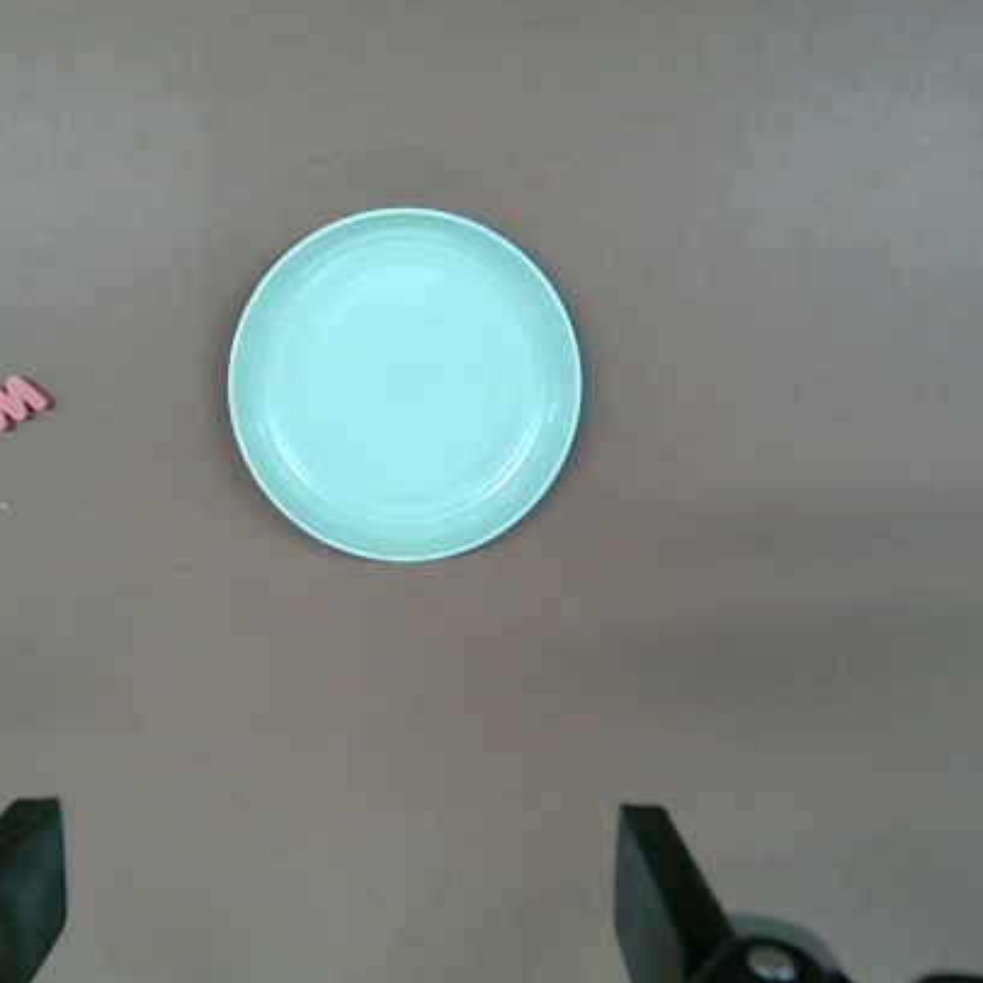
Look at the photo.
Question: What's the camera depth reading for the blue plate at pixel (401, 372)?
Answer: 21.6 inches.

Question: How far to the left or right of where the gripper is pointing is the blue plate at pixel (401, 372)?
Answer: Right by 0.3 inches.

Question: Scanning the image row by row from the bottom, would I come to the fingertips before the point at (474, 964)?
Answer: No.

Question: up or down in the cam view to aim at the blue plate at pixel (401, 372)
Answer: Up.

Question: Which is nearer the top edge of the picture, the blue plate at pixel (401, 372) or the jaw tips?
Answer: The blue plate at pixel (401, 372).

